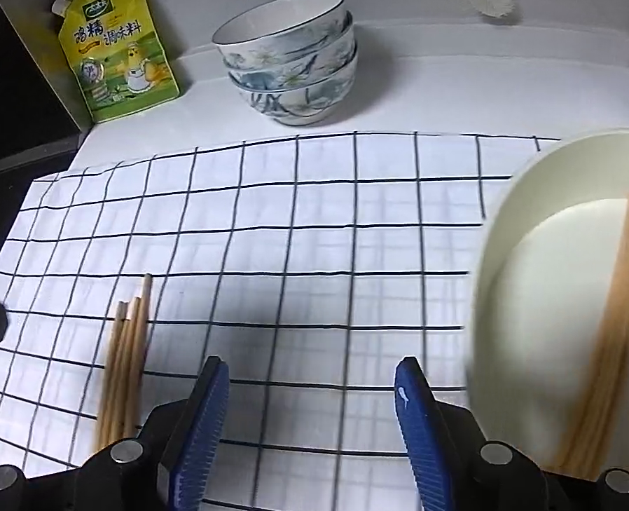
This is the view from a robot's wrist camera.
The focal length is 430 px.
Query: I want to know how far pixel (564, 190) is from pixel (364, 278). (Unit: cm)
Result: 14.8
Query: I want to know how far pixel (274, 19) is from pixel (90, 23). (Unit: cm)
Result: 22.7
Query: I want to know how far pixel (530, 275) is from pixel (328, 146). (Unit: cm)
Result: 18.3
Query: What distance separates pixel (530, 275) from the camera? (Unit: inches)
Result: 9.4
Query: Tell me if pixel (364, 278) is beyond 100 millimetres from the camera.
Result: yep
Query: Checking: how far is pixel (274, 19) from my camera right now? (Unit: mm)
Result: 367
